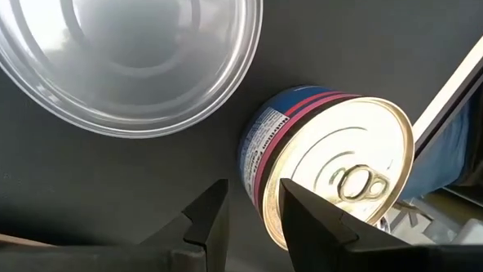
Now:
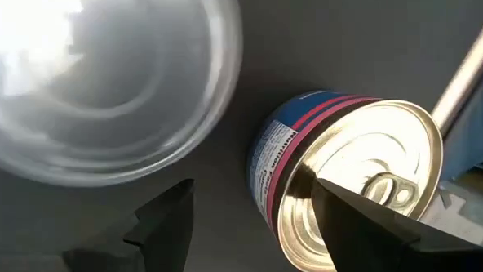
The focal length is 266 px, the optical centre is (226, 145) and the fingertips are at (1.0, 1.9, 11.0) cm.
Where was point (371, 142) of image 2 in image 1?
[352, 135]
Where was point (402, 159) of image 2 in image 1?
[377, 155]
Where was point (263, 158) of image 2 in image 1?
[256, 140]
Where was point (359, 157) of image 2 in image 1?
[340, 148]
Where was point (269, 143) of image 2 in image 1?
[262, 127]
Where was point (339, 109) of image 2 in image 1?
[328, 101]
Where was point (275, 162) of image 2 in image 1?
[266, 143]
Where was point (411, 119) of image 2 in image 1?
[389, 117]
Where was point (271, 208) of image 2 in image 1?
[258, 186]
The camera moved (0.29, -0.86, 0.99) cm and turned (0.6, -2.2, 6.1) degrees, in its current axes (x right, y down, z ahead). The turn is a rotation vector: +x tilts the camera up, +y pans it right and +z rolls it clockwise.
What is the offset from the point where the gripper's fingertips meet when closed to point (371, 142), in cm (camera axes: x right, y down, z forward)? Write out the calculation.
In image 1: (352, 135)
Lens distortion: small
Corrected for the turn = (352, 135) rotated by (-0.6, 2.2, -6.1) degrees = (363, 123)
Disparity in y = 123 - 142 = -19 px
Pixels from centre = 123 - 145 = -22 px
Depth = (focal length * move down - pixels from centre * move ahead) / disparity = (266 * (-0.86) - (-22) * 0.99) / (-19) = (-228.76 - (-21.78)) / (-19) = -206.98 / (-19) = 10.9 cm
Right of the camera = (x - centre x) * depth / focal length = (371 - 226) * 10.9 / 266 = 5.9 cm
Down from the camera = (y - centre y) * depth / focal length = (142 - 145) * 10.9 / 266 = -0.1 cm
Offset = (right, down, depth) - fingertips = (5.9, -0.1, 10.9) - (1.0, 1.9, 11.0) = (4.9, -2.0, -0.1) cm
Between the fingers? no
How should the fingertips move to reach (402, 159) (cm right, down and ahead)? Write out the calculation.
In image 1: (377, 155)
Lens distortion: small
Corrected for the turn = (377, 155) rotated by (-0.6, 2.2, -6.1) degrees = (391, 141)
Disparity in y = 141 - 159 = -18 px
Pixels from centre = 141 - 145 = -4 px
Depth = (focal length * move down - pixels from centre * move ahead) / disparity = (266 * (-0.86) - (-4) * 0.99) / (-18) = (-228.76 - (-3.96)) / (-18) = -224.8 / (-18) = 12.5 cm
Right of the camera = (x - centre x) * depth / focal length = (402 - 226) * 12.5 / 266 = 8.3 cm
Down from the camera = (y - centre y) * depth / focal length = (159 - 145) * 12.5 / 266 = 0.7 cm
Offset = (right, down, depth) - fingertips = (8.3, 0.7, 12.5) - (1.0, 1.9, 11.0) = (7.3, -1.2, 1.5) cm
Between the fingers? no
